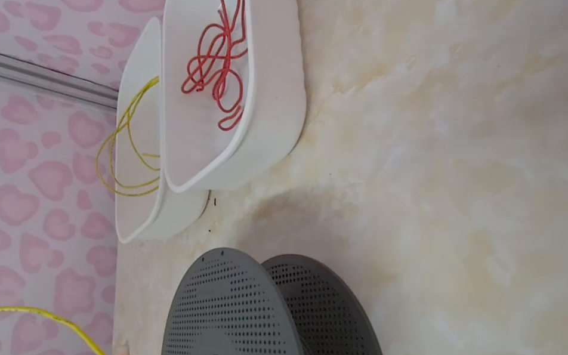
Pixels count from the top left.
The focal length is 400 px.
1. Which of these two is further from the camera: pixel (173, 131), pixel (51, 291)?
pixel (51, 291)
2. I'm trying to figure out if pixel (318, 322) or pixel (460, 266) is closer to the camera. Which?
pixel (460, 266)
3. what is distance of pixel (460, 80) to the camera
Answer in millimetres.
240
4. Can you tell how far pixel (350, 20) is from the camera in millimetres?
319
5. Measure the straight-line distance from pixel (460, 80) to pixel (173, 131). Answer in millimetres.
278
